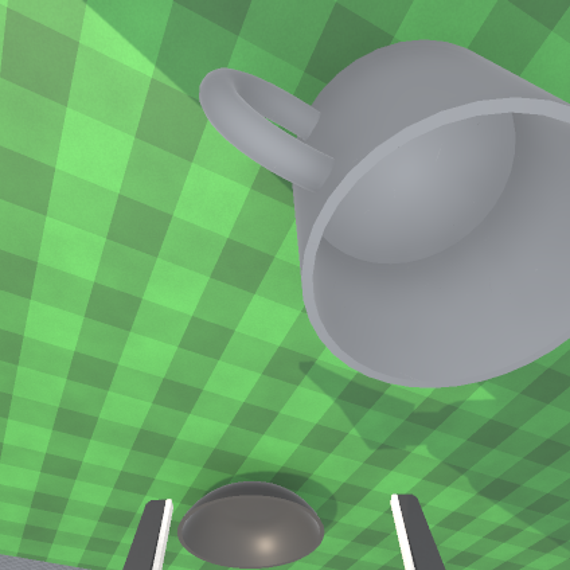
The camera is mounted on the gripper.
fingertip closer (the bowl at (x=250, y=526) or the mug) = mug
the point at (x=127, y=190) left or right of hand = left
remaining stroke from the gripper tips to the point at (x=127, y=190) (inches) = 4.1
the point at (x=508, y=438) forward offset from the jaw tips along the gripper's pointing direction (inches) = 4.4
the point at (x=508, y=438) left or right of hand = right
